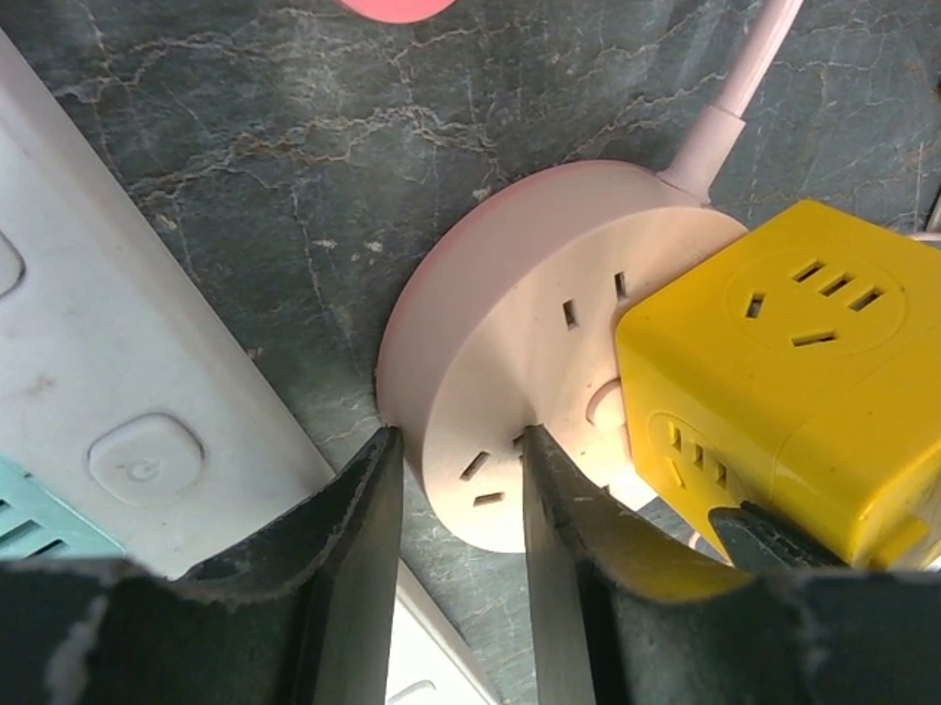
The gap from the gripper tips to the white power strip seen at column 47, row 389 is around eight centimetres.
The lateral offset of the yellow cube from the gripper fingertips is seven centimetres to the right.
